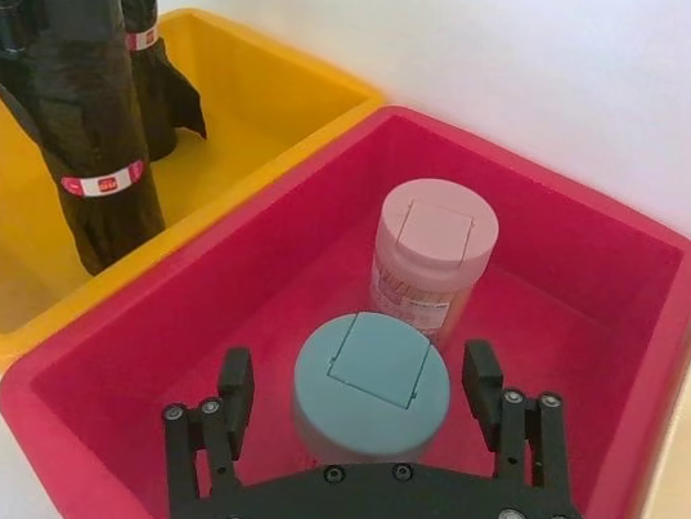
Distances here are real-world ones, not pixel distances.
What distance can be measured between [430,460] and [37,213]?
0.863 feet

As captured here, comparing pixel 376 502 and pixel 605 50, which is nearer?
pixel 376 502

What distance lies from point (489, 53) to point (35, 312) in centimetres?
26.9

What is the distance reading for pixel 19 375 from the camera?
0.16m

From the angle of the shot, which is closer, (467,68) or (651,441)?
(651,441)

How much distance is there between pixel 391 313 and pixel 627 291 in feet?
0.41

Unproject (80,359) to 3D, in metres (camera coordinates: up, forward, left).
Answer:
(-0.035, 0.176, 0.093)

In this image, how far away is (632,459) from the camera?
16.1 centimetres

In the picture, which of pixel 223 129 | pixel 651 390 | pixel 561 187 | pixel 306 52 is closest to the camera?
pixel 651 390

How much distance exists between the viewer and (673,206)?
0.24m

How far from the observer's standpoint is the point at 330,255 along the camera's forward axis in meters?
0.30

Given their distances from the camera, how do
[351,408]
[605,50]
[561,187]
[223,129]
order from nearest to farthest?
[351,408]
[605,50]
[561,187]
[223,129]

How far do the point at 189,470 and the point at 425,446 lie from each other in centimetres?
6.7

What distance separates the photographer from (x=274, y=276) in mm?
265

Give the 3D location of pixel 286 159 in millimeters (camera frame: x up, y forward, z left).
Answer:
(50, 252, 30)

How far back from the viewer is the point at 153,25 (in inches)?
11.06

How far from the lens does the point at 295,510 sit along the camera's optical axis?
103 millimetres

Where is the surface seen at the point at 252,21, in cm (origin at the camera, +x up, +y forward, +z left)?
(16.9, 35.1, 6.6)

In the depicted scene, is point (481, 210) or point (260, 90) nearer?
point (481, 210)

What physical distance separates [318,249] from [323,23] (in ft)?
0.47

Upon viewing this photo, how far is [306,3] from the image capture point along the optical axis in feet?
1.03

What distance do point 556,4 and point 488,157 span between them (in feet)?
0.25

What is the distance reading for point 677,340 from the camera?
196 mm
